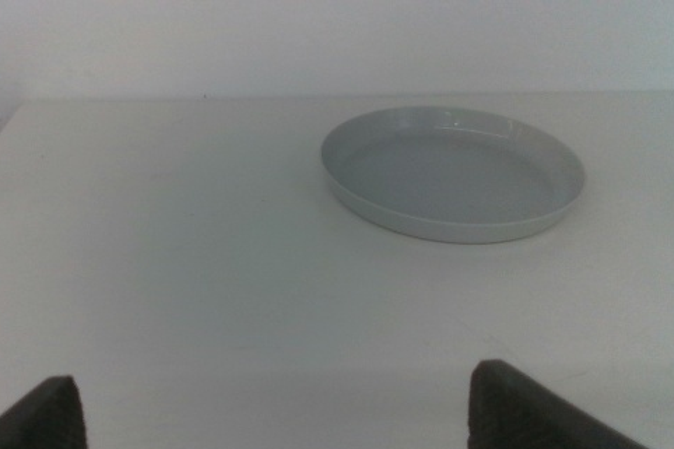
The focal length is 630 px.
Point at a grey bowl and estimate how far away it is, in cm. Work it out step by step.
Pixel: (455, 175)
Edges: (323, 162), (582, 188)
Apparent span = √((582 - 323)² + (188 - 162)²) = 260 px
Real span ≈ 18.3 cm
Depth = focal length · real span / apparent span = 630 · 18.3 / 260 = 44.3 cm
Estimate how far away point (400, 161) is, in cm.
50.4
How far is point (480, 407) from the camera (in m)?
0.112
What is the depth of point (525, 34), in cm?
58.6
